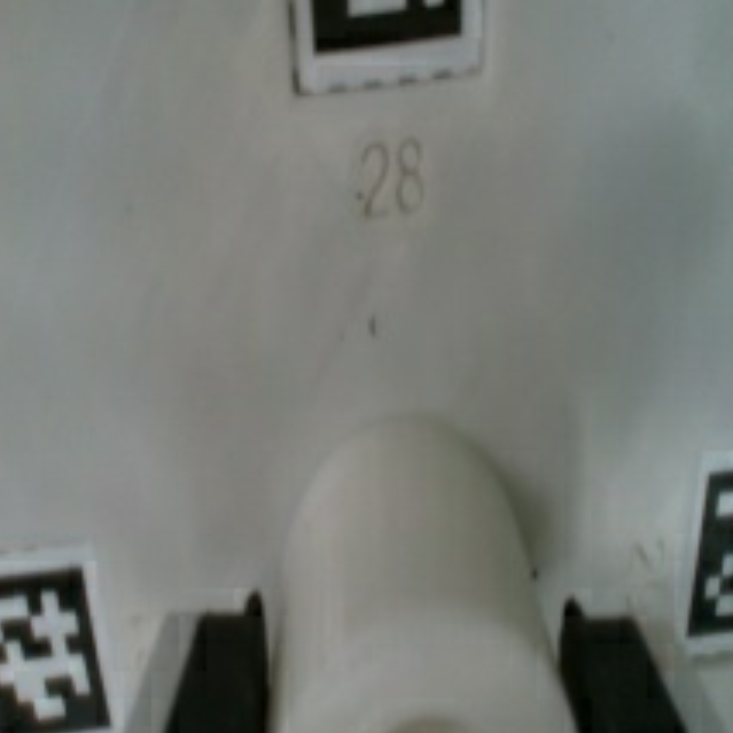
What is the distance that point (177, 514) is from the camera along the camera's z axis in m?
0.088

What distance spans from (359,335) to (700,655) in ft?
0.242

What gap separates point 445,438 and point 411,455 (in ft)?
0.033

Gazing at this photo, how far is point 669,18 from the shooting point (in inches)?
2.88

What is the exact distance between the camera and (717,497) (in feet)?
0.302

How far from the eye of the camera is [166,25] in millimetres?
71

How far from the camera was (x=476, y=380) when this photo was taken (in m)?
0.085

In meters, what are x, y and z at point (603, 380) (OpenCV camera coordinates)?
(0.038, 0.001, 0.086)

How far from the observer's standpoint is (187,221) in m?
0.077

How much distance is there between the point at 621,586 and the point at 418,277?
49 millimetres

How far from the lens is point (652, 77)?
0.246 feet

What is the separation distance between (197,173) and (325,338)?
0.073 ft

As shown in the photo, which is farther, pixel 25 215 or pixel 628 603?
pixel 628 603

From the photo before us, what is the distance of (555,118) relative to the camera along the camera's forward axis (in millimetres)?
76

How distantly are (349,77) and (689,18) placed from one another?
4.7 centimetres

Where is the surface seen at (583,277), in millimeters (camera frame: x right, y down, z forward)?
(33, -8, 81)

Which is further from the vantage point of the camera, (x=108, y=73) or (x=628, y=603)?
(x=628, y=603)

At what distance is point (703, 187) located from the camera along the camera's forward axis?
7.9cm

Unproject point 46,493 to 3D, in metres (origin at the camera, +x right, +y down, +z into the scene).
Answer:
(-0.050, 0.011, 0.087)

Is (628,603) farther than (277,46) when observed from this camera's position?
Yes

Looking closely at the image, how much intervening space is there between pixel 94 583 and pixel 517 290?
73mm
